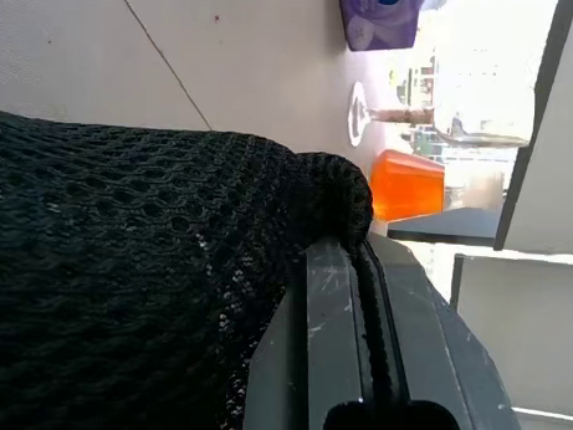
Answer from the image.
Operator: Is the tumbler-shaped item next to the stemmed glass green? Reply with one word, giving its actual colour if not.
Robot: Orange
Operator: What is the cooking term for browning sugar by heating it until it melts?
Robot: Caramelising
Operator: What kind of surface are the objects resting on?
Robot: A pale, flat surface
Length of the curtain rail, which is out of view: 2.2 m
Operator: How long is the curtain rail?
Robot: The curtain rail is 2.2 m long.
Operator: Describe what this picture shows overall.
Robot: A grey gripper is at the edge of a piece of black mesh fabric, which fills much of the view. Beyond it are a stemmed glass, an orange cup-shaped item and something purple on a pale surface. Bright light comes in from the background, and the view is turned on its side.
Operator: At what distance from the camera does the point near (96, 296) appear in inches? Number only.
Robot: 2.7
